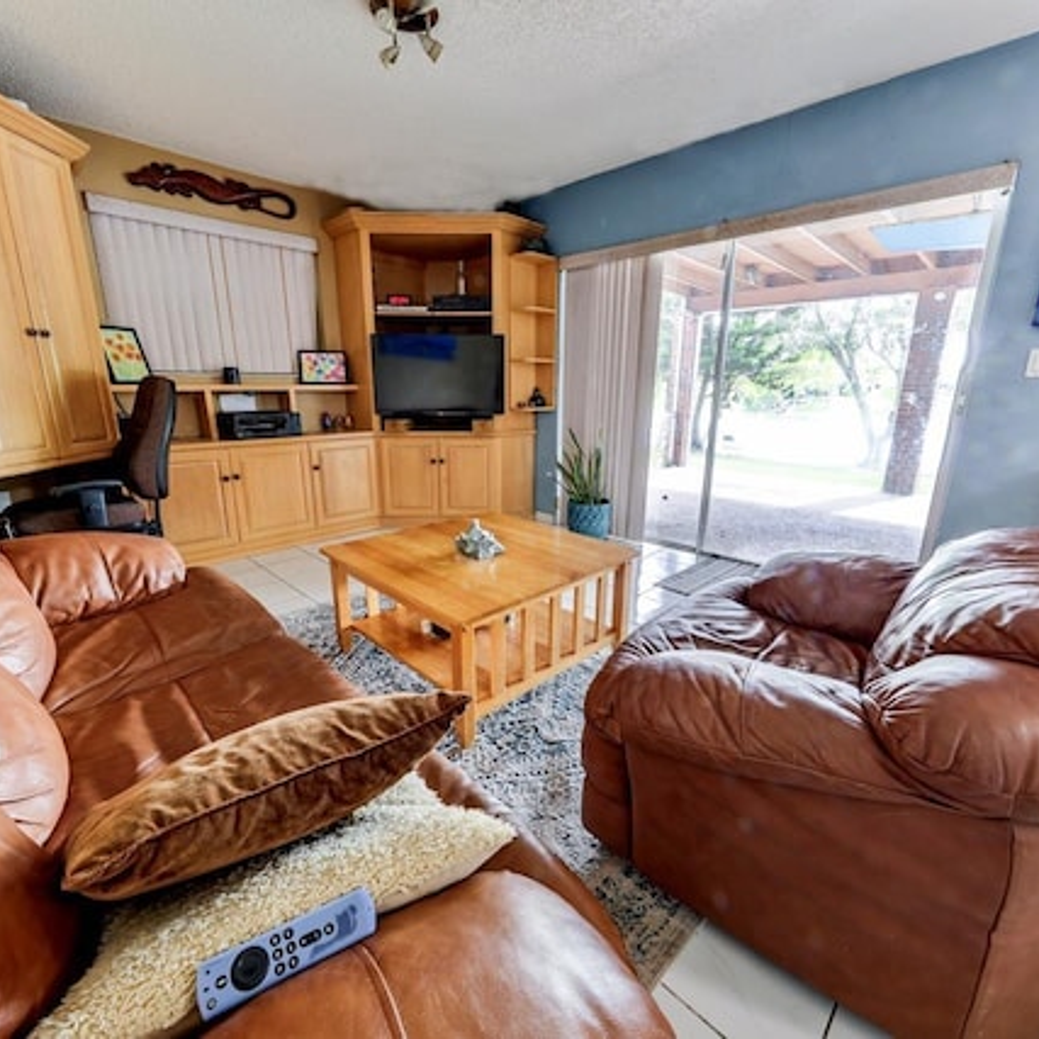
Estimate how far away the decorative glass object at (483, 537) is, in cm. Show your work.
Edge pixels: (469, 521), (503, 554)
True span ≈ 17.2 cm
Span in pixels = √((503 - 469)² + (554 - 521)²) = 47 px
Focal length ≈ 550 px
Depth = focal length · true span / span in pixels = 550 · 17.2 / 47 = 201.3 cm
